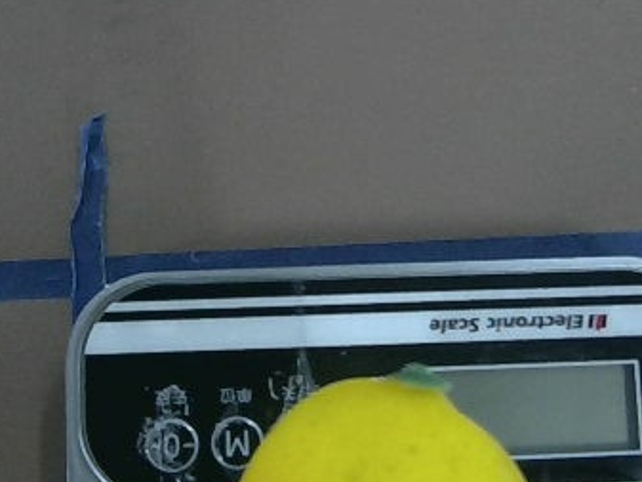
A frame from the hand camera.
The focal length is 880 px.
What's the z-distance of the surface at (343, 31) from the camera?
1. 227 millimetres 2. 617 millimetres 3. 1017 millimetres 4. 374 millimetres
1
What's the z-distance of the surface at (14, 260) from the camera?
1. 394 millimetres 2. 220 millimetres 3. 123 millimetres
2
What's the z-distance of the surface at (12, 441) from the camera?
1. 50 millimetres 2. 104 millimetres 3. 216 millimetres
3
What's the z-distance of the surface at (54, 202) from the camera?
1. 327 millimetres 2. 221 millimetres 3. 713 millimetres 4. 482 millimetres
2
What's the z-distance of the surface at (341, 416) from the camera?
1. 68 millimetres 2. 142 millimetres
2
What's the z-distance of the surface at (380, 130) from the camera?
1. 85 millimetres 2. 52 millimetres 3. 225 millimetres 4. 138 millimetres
3
